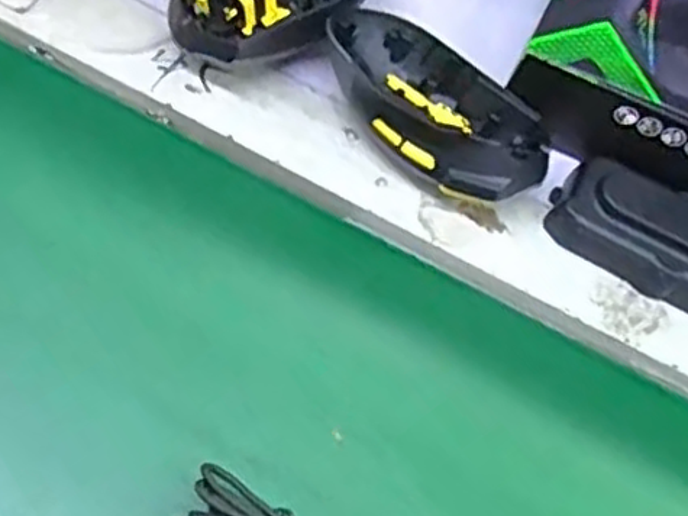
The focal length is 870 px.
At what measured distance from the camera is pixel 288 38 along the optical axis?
16.28 inches

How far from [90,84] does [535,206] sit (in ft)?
0.737

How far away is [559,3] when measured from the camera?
421mm

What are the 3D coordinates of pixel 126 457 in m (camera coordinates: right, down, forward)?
(-0.087, 0.080, 0.344)

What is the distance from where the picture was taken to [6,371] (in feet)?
1.156

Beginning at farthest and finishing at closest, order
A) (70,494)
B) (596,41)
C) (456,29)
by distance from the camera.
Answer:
(456,29) → (596,41) → (70,494)

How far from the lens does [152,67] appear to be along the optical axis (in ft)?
1.395

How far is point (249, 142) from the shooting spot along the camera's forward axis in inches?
16.50

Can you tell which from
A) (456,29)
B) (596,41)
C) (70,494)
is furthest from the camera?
(456,29)

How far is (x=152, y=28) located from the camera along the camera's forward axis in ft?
1.422

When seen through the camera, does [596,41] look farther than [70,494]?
Yes

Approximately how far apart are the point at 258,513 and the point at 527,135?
0.715 ft

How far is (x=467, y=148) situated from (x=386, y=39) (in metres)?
0.085

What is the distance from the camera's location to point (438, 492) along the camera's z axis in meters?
0.365

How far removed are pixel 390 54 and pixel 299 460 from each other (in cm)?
20.6

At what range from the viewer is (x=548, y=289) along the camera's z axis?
1.357 ft

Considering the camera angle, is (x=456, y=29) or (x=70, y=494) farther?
(x=456, y=29)

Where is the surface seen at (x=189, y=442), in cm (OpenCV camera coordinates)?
(-6.3, 7.5, 35.1)

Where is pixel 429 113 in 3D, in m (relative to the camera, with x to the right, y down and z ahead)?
(0.037, -0.063, 0.387)

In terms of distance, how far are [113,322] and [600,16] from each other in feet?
0.871

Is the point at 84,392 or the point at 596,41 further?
the point at 596,41

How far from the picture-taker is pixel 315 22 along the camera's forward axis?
1.352ft

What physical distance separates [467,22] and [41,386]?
0.959 ft
